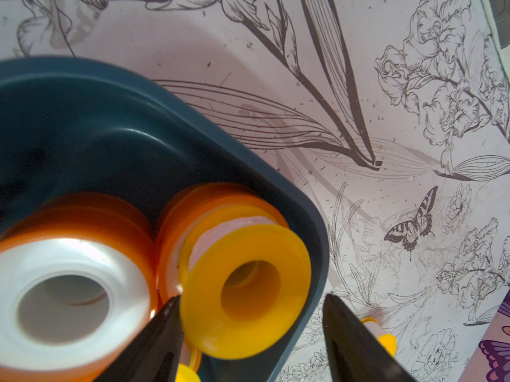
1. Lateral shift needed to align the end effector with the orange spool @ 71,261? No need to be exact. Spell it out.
seventy-three millimetres to the left
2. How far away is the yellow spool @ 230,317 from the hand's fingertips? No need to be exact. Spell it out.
twelve millimetres
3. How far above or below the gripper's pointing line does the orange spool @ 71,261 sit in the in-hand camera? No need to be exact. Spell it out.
twenty-five millimetres up
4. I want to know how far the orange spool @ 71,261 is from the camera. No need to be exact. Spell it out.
eighty-five millimetres
